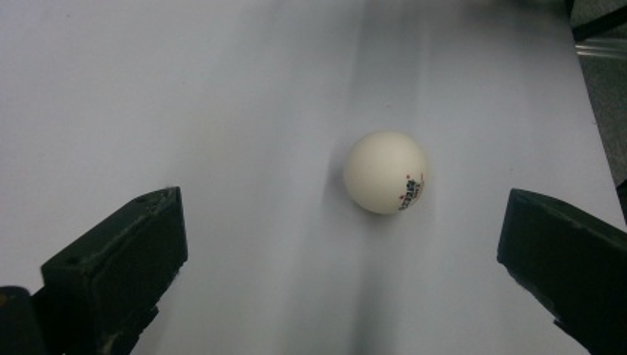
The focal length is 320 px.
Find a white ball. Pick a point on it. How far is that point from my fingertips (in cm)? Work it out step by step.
Where the fingertips would meet: at (340, 198), depth ≈ 11.4 cm
White ball: at (386, 169), depth ≈ 13.9 cm
Ahead = object depth - fingertip depth = 13.9 - 11.4 = 2.5 cm
Right of the fingertips ≈ 2.2 cm
Down from the fingertips ≈ -1.1 cm
Distance = √(ahead² + right² + down²) = √(2.5² + 2.2² + (-1.1)²) = 3.5 cm
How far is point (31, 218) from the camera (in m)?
0.176
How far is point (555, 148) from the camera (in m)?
0.184
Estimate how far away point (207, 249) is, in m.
0.165
